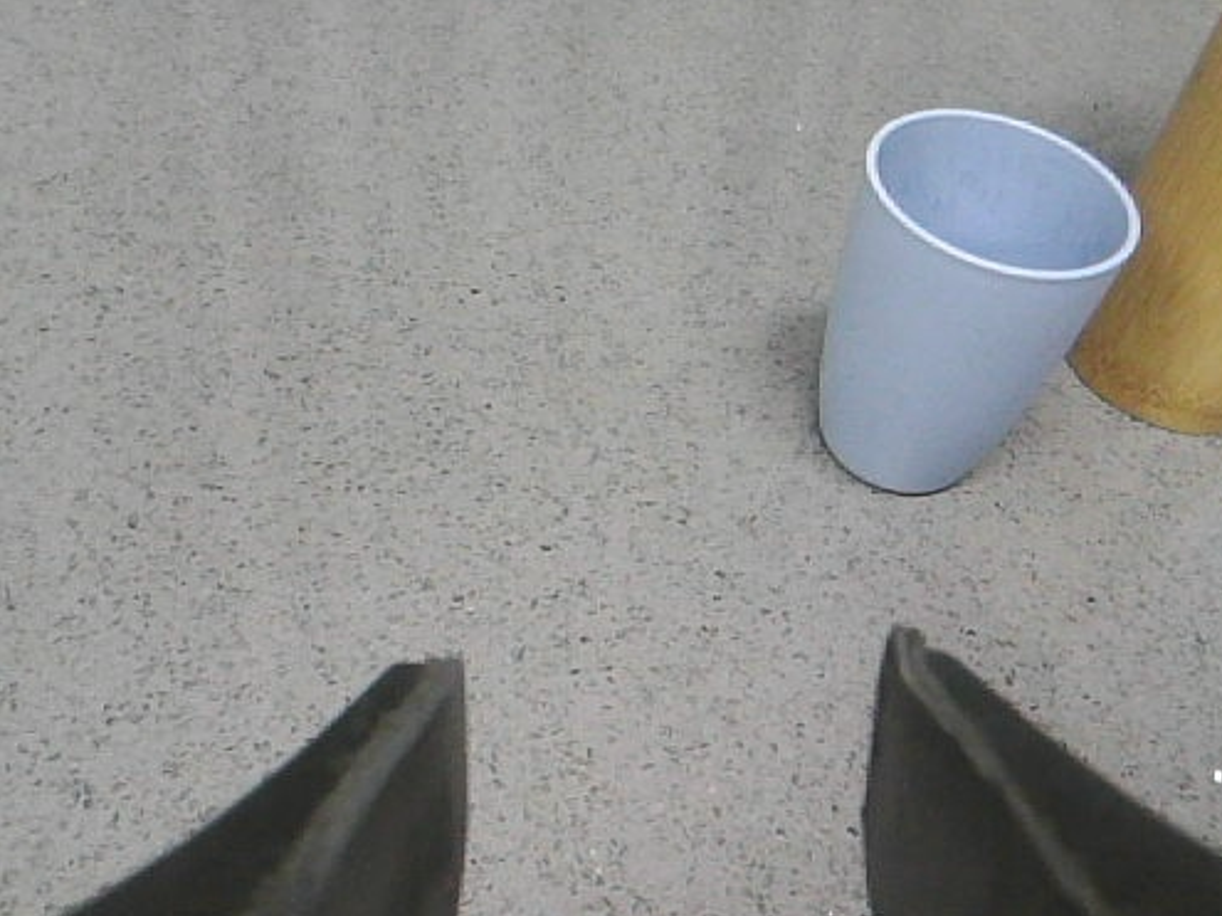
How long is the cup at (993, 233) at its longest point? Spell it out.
twelve centimetres
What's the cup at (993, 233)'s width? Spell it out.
seven centimetres
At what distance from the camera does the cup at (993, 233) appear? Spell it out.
thirty-nine centimetres
